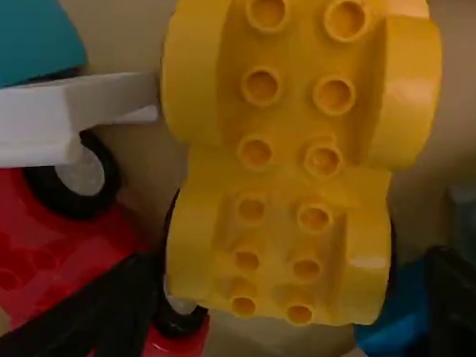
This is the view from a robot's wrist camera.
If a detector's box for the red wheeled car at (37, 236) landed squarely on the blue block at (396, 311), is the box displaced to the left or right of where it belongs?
right
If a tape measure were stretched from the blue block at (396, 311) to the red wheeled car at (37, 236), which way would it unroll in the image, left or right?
left
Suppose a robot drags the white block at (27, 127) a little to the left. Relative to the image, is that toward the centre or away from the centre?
away from the centre
